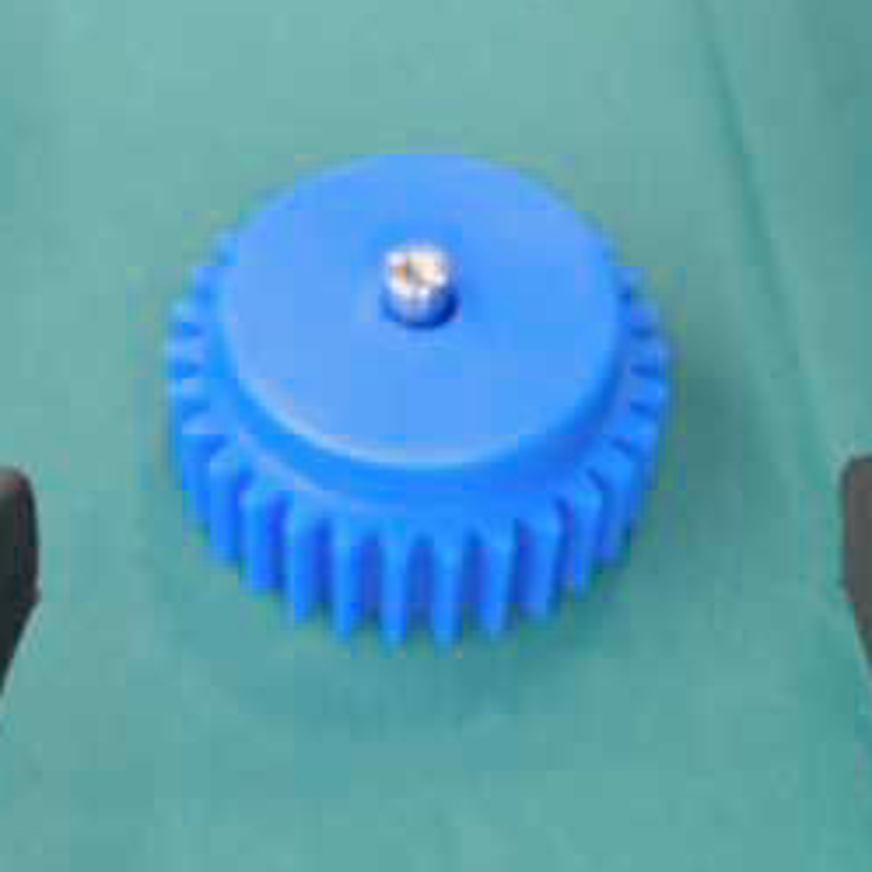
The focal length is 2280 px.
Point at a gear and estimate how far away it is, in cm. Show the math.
Location: (418, 393)
Edges: (169, 399), (663, 399)
Size in pixels = 663 − 169 = 494 px
True size ≈ 8.7 cm
Distance from the camera = focal length × true size ÷ size in pixels = 2280 × 8.7 ÷ 494 = 40.2 cm
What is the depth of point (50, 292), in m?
0.451
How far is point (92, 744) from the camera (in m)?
0.390
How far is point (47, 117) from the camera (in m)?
0.480
